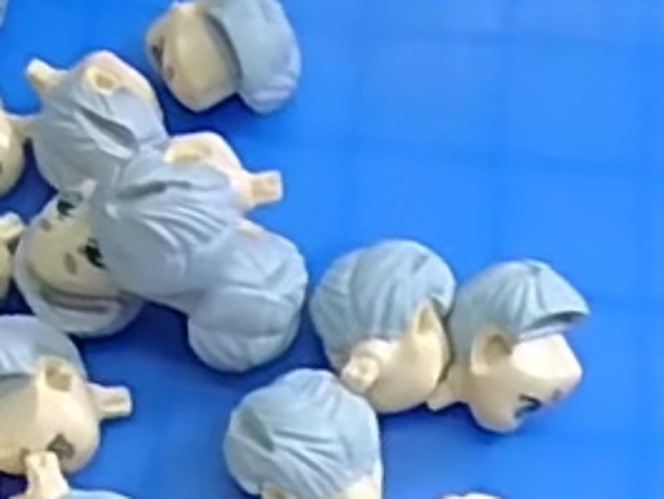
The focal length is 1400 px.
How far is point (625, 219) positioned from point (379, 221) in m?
0.05

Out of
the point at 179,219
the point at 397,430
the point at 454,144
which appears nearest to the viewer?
the point at 179,219

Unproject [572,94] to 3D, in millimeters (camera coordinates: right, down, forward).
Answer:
(47, -30, 275)

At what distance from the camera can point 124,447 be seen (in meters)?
0.24

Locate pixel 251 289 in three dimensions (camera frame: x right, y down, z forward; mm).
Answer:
(-13, 7, 229)

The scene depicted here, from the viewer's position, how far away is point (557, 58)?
0.28 meters

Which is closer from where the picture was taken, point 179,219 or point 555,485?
point 179,219

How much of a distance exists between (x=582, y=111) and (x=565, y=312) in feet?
0.18

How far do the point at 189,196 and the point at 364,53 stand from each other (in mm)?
75

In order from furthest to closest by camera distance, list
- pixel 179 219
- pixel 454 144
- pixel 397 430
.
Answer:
1. pixel 454 144
2. pixel 397 430
3. pixel 179 219

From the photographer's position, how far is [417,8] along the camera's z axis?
28.4 centimetres

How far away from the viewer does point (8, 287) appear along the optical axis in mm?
244

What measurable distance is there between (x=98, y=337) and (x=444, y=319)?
0.195 feet

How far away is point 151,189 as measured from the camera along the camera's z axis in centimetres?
21.5

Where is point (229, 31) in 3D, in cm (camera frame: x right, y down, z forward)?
(-1.8, -3.9, 25.1)

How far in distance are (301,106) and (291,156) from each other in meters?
0.01

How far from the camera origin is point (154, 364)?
0.25m

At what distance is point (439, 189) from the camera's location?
0.27 m

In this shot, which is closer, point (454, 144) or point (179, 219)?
point (179, 219)

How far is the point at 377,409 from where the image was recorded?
9.11 inches

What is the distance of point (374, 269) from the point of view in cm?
23.3
